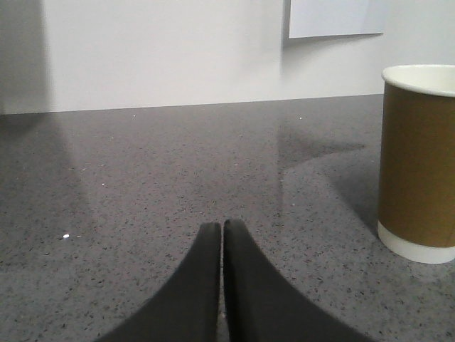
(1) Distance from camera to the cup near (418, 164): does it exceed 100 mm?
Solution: Yes.
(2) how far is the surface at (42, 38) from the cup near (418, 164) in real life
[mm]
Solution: 596 mm.
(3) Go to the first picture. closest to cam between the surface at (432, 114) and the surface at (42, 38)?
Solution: The surface at (432, 114).
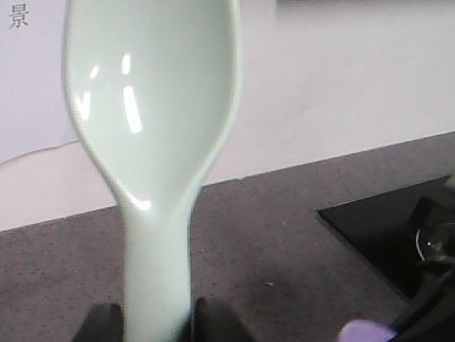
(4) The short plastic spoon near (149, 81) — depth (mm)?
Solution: 132 mm.
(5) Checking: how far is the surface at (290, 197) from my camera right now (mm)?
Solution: 863 mm.
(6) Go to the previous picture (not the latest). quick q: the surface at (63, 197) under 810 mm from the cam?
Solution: Yes.
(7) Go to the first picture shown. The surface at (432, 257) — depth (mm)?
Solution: 248 mm.
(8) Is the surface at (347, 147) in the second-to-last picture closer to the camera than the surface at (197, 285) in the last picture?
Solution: Yes.
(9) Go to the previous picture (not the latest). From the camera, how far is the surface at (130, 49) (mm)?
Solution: 617 mm.
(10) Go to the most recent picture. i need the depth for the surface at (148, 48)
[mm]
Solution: 133 mm.
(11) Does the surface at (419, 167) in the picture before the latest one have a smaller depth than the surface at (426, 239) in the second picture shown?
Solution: Yes.
